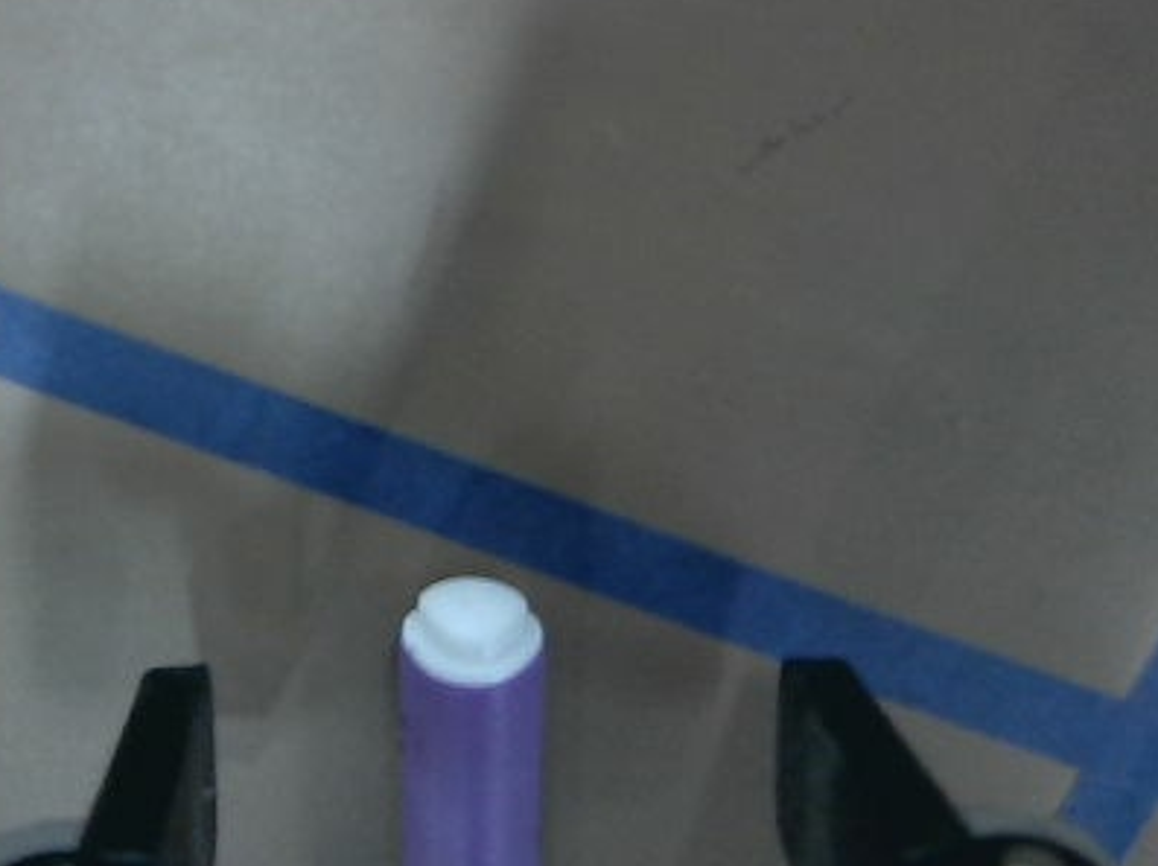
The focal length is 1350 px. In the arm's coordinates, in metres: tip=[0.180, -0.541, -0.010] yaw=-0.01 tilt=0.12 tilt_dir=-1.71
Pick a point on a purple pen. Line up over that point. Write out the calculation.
Purple pen: pixel (473, 666)
Where the gripper would land: (492, 726)
Offset right in the picture ≈ -0.003 m
Offset up in the picture ≈ 0.015 m
Picture right, in the arm's axes = (cos(yaw), sin(yaw)) = (cos(-0.01), sin(-0.01)) = (1.000, -0.010)
Picture up, in the arm's axes = (-sin(yaw), cos(yaw)) = (0.010, 1.000)
Move = offset right * picture right + offset up * picture up = -0.003 * (1.000, -0.010) + 0.015 * (0.010, 1.000) = (-0.003, 0.015) m
New position = tip + move = (0.180, -0.541) + (-0.003, 0.015) = (0.177, -0.526) m
Length of the move = sqrt((-0.003)^2 + 0.015^2) = 0.015 m
Lined up to begin with (within 0.02 m)? 0.015 < 0.02, so yes
